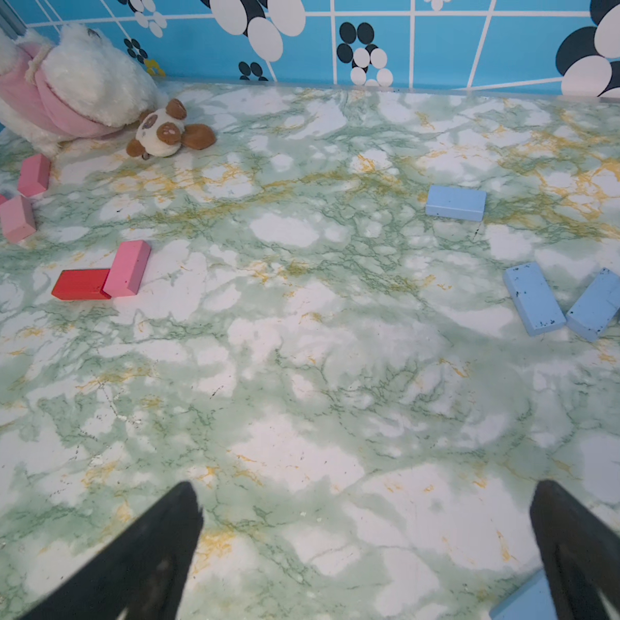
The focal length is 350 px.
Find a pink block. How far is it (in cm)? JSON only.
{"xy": [122, 285], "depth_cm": 36.6}
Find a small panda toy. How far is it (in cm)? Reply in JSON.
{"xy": [163, 134], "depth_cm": 44.3}
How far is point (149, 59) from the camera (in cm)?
59.7
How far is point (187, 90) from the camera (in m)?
0.551
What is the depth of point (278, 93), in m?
0.519
